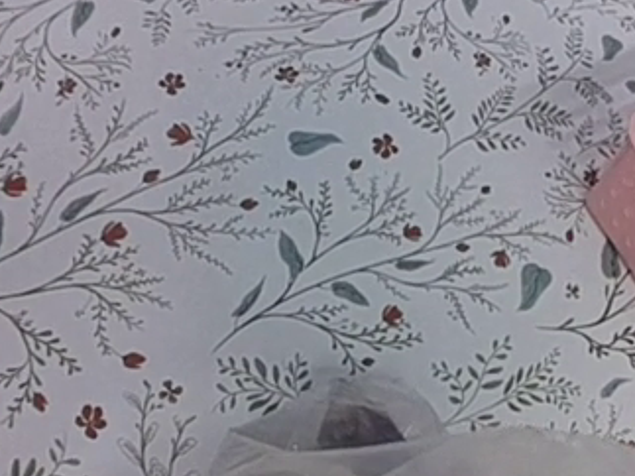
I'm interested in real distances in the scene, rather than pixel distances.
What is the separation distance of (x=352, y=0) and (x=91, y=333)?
288 millimetres

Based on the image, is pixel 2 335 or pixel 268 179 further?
pixel 268 179

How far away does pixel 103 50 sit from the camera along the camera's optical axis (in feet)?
1.402

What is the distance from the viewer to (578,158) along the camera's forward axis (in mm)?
430

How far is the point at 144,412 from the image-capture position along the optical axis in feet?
1.103

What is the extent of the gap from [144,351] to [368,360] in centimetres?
12.2

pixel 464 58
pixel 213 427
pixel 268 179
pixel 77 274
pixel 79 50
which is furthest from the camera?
pixel 464 58

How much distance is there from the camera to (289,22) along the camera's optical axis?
1.478ft

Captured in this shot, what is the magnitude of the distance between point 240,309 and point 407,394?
0.101m

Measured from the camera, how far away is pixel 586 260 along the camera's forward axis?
39.8cm

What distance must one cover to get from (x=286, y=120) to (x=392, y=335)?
0.150m

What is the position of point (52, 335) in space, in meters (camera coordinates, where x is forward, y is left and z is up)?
(0.348, 0.147, -0.050)

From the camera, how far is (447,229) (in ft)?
1.299

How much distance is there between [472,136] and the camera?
16.81 inches

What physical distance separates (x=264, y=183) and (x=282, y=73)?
0.271 feet

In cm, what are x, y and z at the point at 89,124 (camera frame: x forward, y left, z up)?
(40.4, 14.4, 7.1)

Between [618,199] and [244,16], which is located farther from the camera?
[244,16]

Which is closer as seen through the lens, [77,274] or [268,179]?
[77,274]

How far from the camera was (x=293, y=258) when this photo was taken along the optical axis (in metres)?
0.379

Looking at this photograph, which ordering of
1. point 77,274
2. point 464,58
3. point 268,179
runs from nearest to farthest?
point 77,274 → point 268,179 → point 464,58

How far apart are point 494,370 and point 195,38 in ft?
0.946

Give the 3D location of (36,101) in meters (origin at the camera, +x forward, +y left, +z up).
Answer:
(0.407, 0.184, 0.090)

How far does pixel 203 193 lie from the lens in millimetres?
391
